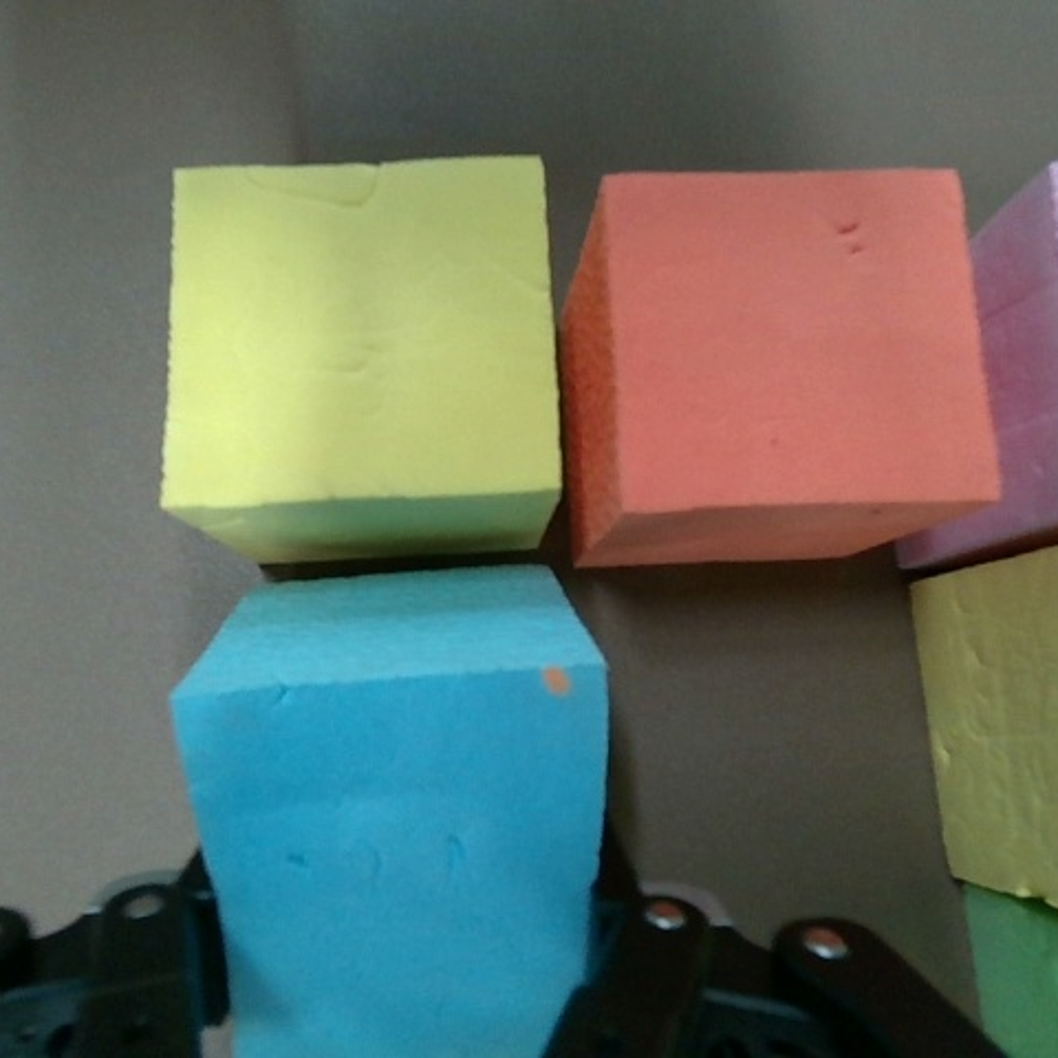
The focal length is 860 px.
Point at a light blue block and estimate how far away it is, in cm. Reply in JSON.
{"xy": [395, 737], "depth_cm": 11.4}
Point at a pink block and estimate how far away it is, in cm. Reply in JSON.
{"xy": [772, 384], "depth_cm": 13.7}
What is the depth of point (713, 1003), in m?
0.10
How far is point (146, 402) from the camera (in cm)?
19.8
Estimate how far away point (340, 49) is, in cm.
21.3
